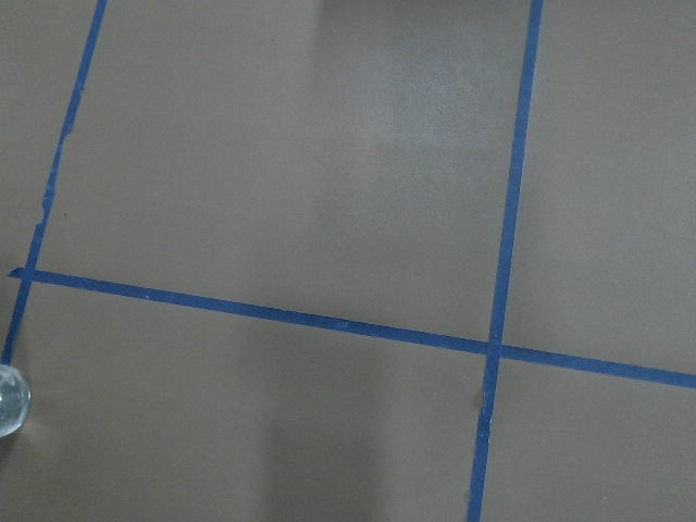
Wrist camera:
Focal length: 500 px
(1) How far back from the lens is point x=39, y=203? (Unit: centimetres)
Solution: ~44.9 cm.
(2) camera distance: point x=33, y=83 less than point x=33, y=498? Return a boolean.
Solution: False
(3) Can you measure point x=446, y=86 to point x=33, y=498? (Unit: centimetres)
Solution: ~48.4 cm.
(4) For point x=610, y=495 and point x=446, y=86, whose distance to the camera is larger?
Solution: Point x=446, y=86.
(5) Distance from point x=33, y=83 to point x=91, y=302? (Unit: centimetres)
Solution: ~22.1 cm.
